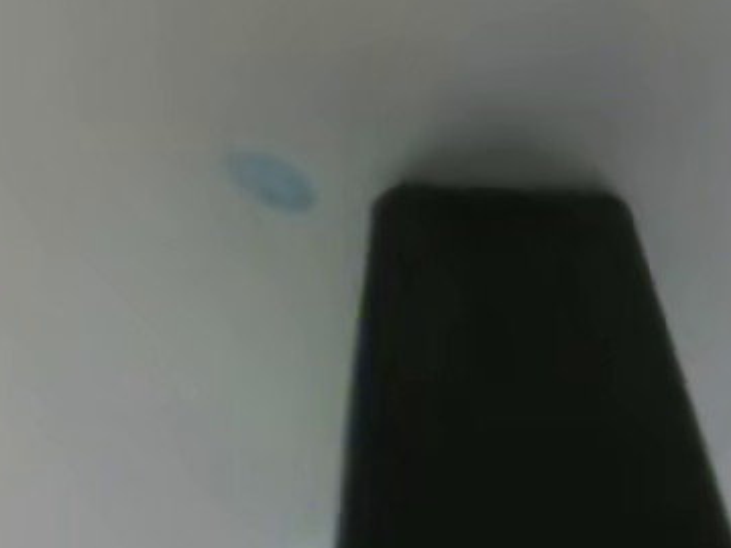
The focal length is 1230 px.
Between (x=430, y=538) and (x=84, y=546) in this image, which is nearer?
(x=430, y=538)

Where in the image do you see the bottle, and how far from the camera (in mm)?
(522,514), 94 mm

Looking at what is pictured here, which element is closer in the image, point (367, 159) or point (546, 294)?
point (546, 294)

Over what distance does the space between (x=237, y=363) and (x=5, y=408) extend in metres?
0.033

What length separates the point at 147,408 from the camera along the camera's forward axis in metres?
0.173

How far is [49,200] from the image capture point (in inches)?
6.19

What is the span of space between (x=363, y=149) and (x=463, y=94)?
1.4 cm

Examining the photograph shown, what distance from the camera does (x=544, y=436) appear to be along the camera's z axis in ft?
0.339

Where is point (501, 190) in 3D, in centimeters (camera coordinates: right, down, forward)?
(1.7, -1.0, 15.3)

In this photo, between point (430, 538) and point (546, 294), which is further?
point (546, 294)

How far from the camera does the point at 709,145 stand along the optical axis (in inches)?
5.87

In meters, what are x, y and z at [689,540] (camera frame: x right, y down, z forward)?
(0.025, 0.020, 0.092)

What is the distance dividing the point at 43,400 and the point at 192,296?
0.090 feet

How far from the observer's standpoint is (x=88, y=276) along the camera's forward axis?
6.40 inches

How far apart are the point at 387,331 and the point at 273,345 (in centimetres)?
4.9

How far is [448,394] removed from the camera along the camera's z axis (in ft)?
0.360

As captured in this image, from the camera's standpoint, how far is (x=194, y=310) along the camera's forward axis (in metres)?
0.165

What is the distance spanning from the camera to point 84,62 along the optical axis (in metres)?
0.148
